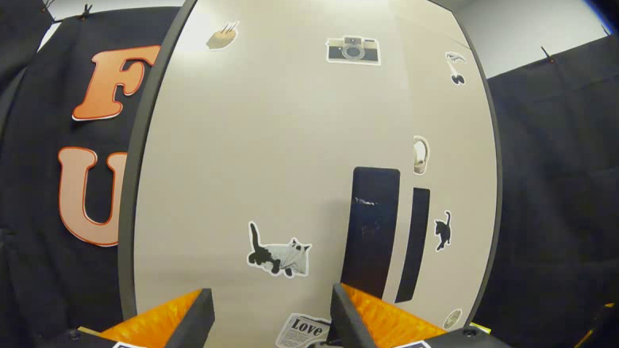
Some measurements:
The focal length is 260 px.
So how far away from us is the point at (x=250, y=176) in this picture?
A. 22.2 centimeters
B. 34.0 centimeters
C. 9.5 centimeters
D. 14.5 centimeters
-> A
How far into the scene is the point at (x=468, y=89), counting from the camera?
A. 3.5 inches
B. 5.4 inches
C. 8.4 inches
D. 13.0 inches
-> D
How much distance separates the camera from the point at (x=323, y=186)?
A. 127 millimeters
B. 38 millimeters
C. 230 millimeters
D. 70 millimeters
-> C
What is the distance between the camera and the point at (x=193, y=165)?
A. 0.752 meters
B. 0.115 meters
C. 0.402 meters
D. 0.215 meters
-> D
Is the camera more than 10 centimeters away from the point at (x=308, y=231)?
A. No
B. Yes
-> B
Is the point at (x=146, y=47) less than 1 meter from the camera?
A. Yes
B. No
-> A
